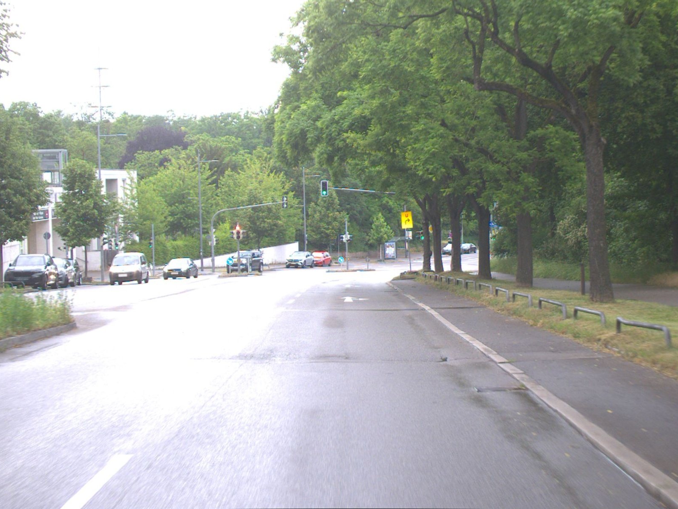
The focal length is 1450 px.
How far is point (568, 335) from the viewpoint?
22.3 m

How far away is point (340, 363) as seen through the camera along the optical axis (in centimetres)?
1846

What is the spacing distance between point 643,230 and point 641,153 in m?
9.05

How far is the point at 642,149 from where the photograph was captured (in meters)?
39.6

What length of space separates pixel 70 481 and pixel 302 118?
129 ft

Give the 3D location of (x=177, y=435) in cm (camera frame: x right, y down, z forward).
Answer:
(-124, 138, 1117)

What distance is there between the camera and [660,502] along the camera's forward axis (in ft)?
27.3

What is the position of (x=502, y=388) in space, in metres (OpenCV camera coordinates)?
(1.71, 1.39, 15.18)

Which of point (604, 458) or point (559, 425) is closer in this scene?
point (604, 458)

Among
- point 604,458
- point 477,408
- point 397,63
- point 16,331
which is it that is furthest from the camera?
point 397,63

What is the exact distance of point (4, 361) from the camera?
62.1 ft

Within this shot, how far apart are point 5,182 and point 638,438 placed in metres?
56.6

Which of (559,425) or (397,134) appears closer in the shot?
(559,425)

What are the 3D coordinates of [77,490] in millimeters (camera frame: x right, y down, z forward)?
(-1598, 1430, 8896)

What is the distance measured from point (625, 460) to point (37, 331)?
14.0 meters

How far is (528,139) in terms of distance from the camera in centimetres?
3838

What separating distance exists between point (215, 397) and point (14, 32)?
6733mm

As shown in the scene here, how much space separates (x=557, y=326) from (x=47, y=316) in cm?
827

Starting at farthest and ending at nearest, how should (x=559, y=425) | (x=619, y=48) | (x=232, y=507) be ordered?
(x=619, y=48), (x=559, y=425), (x=232, y=507)

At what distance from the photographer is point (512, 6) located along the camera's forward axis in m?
26.3

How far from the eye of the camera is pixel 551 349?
772 inches

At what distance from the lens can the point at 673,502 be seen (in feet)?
26.9

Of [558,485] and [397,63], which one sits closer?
[558,485]
